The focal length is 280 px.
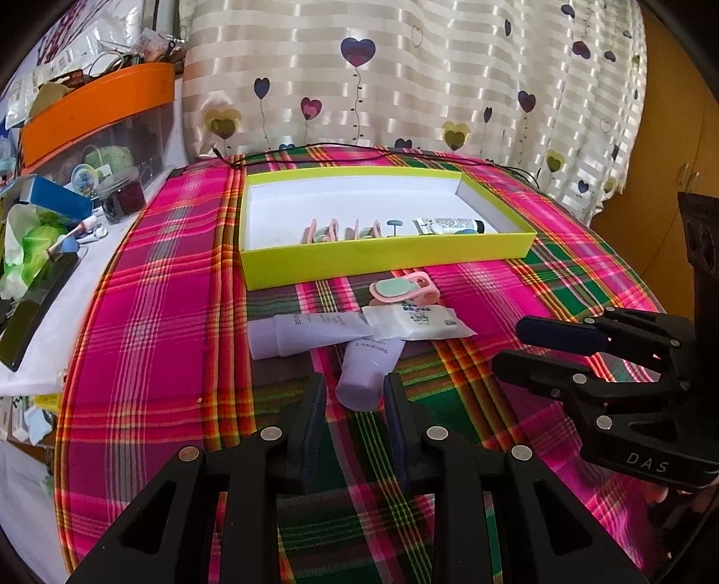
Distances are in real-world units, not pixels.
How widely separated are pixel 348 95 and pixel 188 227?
408 mm

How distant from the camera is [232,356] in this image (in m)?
0.155

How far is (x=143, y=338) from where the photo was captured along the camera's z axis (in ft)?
0.502

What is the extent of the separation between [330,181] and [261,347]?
0.229m

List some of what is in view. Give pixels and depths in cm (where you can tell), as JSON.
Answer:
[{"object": "white sachet", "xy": [415, 321], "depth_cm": 17.0}, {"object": "cluttered side table", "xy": [58, 314]}, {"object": "lime-green shallow box", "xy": [386, 260], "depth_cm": 21.0}, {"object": "black cable", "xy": [405, 154]}, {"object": "orange-lidded clear bin", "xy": [104, 121]}, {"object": "pink clip", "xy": [403, 289], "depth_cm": 17.9}]

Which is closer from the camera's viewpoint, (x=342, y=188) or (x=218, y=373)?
(x=218, y=373)

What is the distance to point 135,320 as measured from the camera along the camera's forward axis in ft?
0.531

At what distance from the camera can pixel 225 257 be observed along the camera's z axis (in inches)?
8.48

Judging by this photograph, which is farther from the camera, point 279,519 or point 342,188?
point 342,188

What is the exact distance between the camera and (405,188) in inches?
12.91

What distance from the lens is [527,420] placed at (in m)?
0.139

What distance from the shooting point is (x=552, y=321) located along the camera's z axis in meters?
0.134

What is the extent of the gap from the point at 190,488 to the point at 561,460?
0.190 m

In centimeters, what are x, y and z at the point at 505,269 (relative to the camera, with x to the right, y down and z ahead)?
(14.6, -3.8, 24.4)

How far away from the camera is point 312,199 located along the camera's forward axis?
0.293 m

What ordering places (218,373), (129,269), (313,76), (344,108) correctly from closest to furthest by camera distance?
(218,373) → (129,269) → (313,76) → (344,108)

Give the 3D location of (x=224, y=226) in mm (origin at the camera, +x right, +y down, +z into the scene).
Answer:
(-133, -82, 248)

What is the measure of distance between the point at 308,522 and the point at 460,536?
3.48 inches
